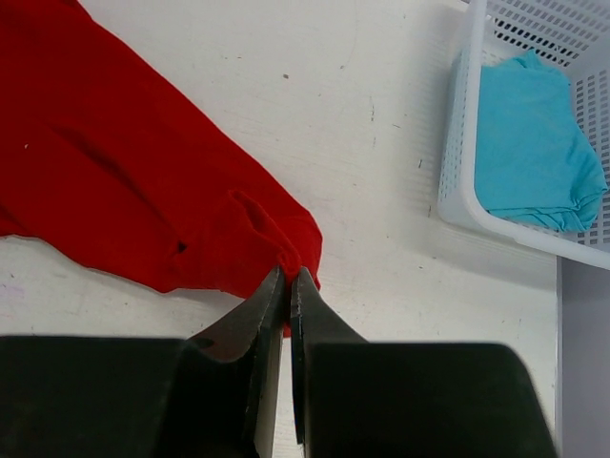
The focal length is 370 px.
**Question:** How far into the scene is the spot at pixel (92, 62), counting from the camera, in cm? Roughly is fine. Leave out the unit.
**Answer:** 35

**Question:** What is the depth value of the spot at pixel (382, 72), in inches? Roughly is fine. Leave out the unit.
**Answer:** 18

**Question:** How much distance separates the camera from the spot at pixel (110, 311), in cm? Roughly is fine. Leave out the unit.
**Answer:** 33

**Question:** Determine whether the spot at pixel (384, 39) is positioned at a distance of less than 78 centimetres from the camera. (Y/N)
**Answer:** Y

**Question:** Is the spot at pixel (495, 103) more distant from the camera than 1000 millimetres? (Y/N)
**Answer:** N

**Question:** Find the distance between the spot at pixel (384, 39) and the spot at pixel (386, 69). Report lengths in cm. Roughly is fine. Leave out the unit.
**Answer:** 4

